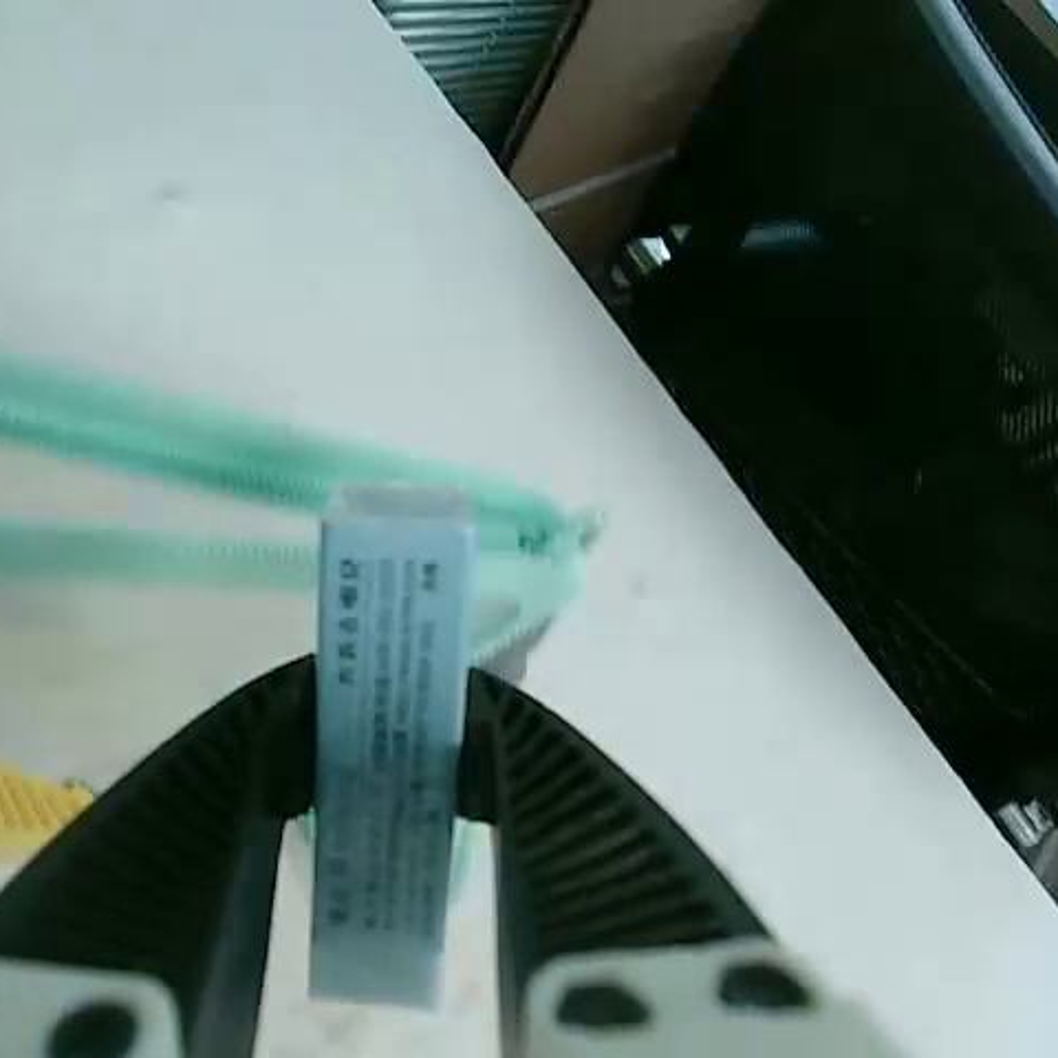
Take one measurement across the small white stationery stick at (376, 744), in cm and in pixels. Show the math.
True size: about 1.7 cm
Opposite edges: (318, 740), (458, 751)
Apparent size = sqrt((458 - 318)^2 + (751 - 740)^2) = 140 px
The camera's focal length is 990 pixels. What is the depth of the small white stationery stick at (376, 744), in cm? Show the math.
Distance from the camera = focal length * true size / apparent size = 990 * 1.7 / 140 = 12.0 cm
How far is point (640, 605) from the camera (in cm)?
46.5
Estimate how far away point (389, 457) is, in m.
0.441
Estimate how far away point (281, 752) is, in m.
0.109
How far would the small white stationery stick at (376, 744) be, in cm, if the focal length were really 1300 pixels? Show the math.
Distance from the camera = focal length * true size / apparent size = 1300 * 1.7 / 140 = 15.8 cm
